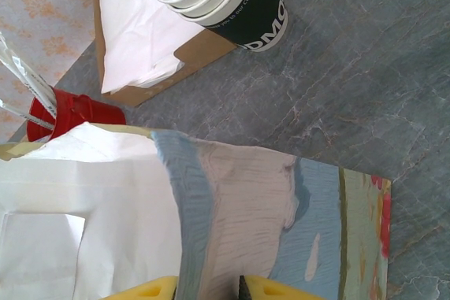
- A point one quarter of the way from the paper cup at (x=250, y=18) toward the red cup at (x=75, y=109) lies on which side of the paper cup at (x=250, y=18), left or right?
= left
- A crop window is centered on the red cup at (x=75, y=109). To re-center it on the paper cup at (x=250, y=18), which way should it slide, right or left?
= right
